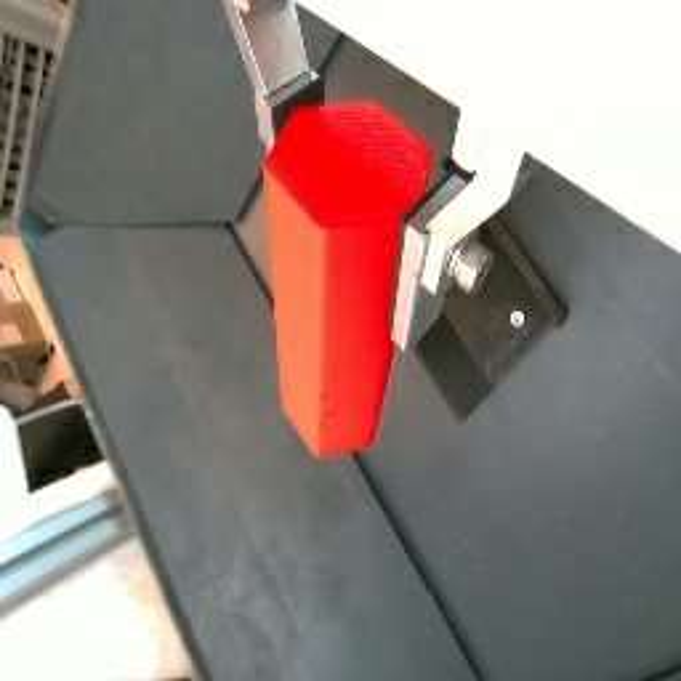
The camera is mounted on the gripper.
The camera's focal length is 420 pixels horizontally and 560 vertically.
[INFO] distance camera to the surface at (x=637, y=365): 31.3 cm.
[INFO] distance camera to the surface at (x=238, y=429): 43.6 cm.
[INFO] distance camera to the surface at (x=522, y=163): 8.6 cm.
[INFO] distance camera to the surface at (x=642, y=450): 31.6 cm.
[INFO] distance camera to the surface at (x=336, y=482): 42.8 cm.
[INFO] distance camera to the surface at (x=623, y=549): 32.8 cm.
